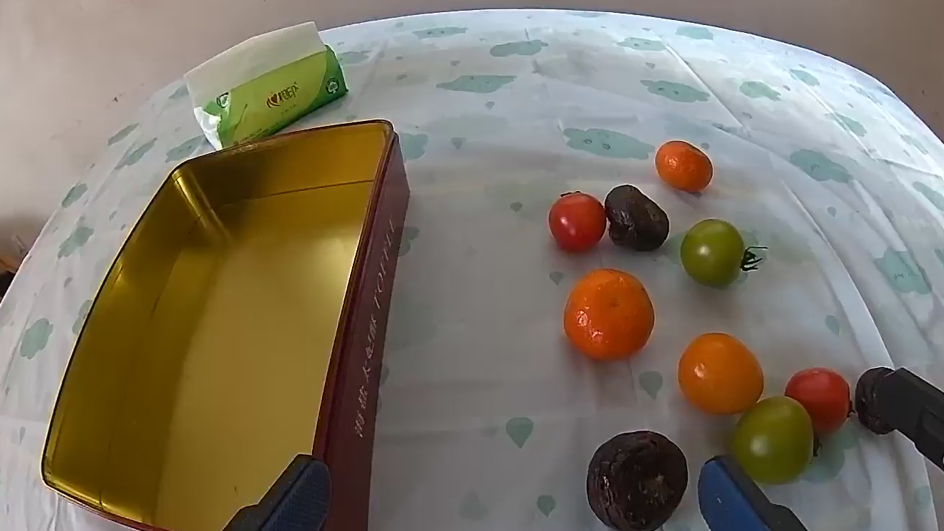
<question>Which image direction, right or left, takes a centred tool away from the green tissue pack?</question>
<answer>right</answer>
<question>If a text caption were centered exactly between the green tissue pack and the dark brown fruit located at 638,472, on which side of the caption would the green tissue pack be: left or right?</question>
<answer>left</answer>
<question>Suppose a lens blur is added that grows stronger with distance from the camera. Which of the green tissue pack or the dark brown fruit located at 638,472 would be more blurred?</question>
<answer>the green tissue pack</answer>
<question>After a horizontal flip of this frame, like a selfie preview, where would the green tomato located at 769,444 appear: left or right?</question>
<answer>left</answer>
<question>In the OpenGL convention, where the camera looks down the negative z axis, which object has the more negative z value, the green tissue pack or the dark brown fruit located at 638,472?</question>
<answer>the green tissue pack</answer>
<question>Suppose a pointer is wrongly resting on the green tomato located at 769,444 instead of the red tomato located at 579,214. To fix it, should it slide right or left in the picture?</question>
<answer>left</answer>
